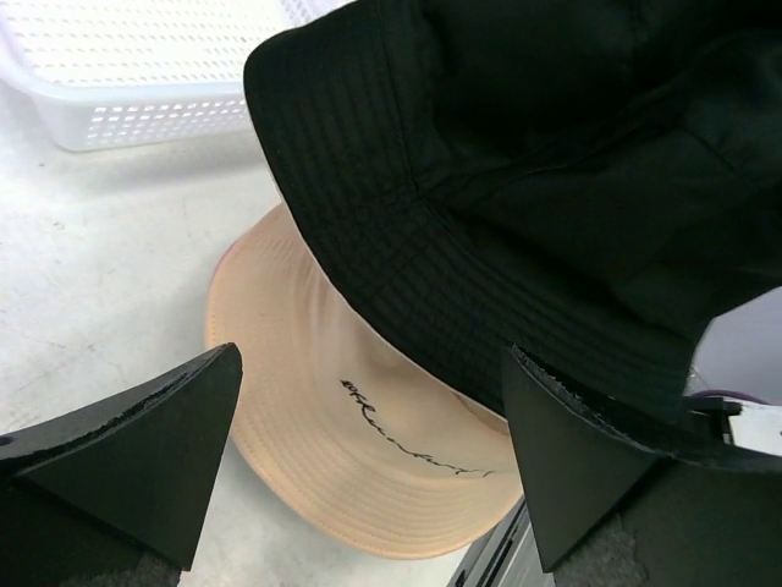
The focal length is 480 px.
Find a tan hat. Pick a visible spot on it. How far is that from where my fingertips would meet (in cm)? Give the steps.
Where the fingertips would meet: at (372, 354), depth ≈ 14.9 cm
Tan hat: at (384, 457), depth ≈ 25.1 cm
Forward = object depth − fingertip depth = 25.1 − 14.9 = 10.2 cm
Right of the fingertips ≈ 0.3 cm
Down from the fingertips ≈ 6.6 cm
Distance = √(forward² + right² + down²) = √(10.2² + 0.3² + 6.6²) = 12.2 cm
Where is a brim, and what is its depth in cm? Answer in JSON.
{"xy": [417, 519], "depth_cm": 28.4}
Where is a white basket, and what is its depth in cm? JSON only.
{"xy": [115, 72], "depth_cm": 41.2}
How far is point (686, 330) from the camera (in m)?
0.203
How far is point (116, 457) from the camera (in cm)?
8.2
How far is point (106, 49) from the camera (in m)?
0.417
